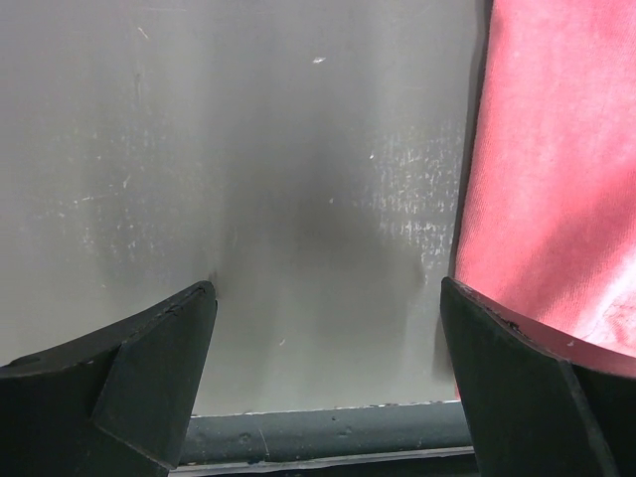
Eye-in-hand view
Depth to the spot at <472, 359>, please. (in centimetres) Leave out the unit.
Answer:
11.5
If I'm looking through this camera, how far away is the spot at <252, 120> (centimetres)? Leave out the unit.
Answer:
14.2
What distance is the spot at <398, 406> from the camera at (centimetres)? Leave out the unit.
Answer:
19.0
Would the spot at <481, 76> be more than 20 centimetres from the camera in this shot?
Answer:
No.
